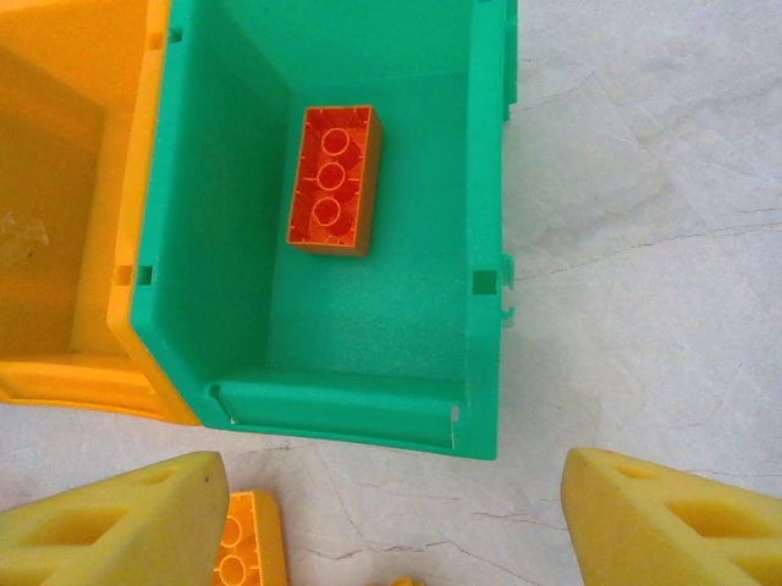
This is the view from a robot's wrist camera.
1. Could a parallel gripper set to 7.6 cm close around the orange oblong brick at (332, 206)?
Yes.
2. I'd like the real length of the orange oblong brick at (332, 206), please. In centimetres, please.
6.5 cm.
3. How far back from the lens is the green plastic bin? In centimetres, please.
22.7 cm.
